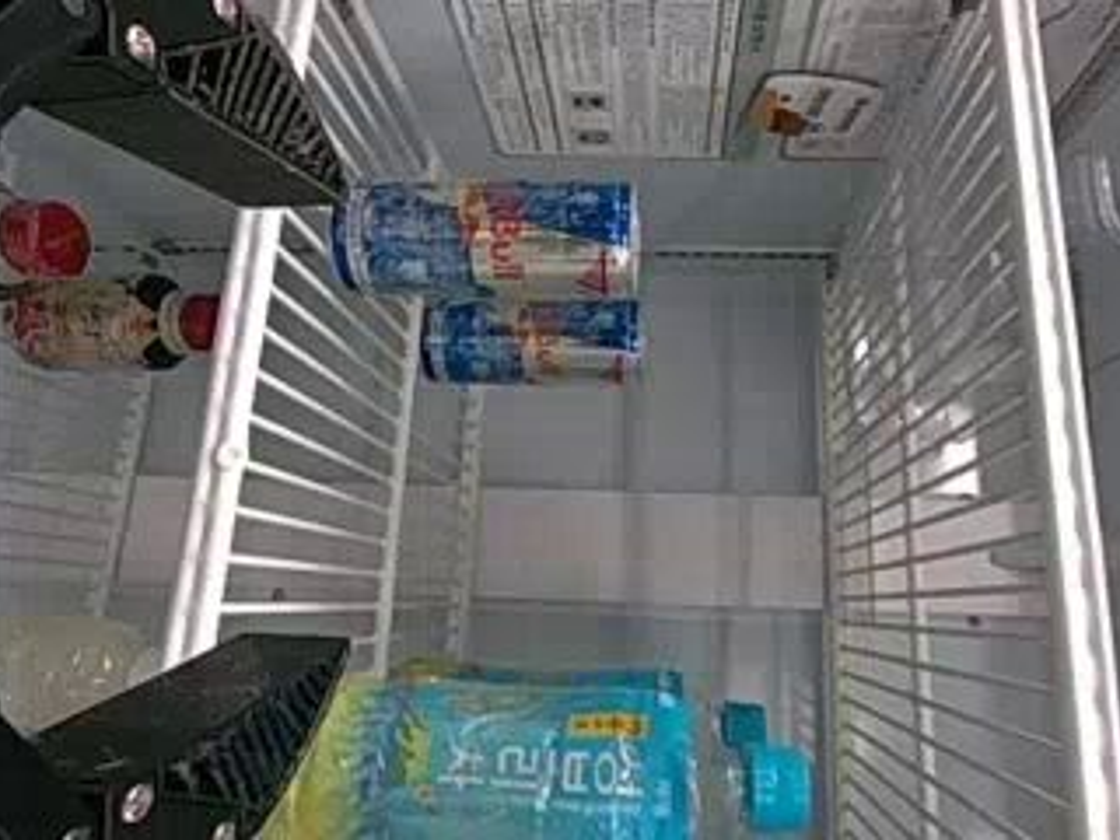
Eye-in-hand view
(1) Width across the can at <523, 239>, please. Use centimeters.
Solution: 4.7 cm
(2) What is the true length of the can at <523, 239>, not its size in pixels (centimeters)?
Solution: 12.9 cm
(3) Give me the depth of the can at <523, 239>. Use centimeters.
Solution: 31.9 cm
